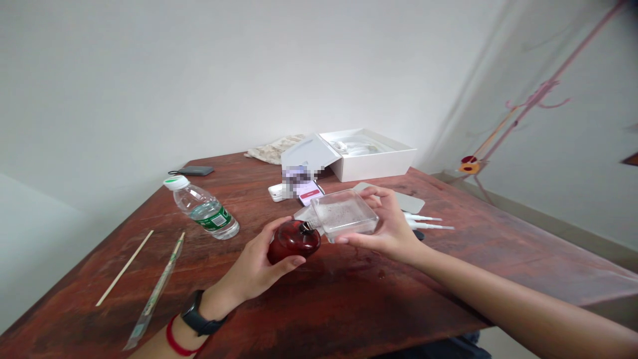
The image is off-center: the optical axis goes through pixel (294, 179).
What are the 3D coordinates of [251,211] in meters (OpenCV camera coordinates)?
(-0.126, 0.124, 0.451)

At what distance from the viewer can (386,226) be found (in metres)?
0.20

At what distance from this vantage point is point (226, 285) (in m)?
0.21

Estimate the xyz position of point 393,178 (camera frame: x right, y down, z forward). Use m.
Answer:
(0.320, -0.002, 0.506)

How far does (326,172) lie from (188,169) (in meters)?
0.63

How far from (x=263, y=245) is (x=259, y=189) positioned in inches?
13.04

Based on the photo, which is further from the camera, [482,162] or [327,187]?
[482,162]

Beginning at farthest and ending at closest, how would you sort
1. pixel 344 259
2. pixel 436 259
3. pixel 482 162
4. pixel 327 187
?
pixel 482 162
pixel 327 187
pixel 344 259
pixel 436 259

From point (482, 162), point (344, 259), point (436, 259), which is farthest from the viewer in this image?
point (482, 162)

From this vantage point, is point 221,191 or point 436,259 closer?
point 436,259

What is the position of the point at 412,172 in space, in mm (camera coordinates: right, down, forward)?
(395, -28, 524)

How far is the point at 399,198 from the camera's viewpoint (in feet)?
1.26

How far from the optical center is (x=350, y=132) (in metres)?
0.70

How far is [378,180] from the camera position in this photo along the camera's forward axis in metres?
0.51

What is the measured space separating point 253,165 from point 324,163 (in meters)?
0.40

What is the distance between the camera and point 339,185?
513mm

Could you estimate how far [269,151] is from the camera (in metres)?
0.76

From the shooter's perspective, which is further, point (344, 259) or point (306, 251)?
point (344, 259)

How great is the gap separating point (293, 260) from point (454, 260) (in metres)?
0.21

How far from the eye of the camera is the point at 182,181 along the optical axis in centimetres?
25.9

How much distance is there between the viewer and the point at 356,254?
303 mm

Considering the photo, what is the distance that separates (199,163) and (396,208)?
3.007 ft

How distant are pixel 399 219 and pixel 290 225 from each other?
15.1 cm
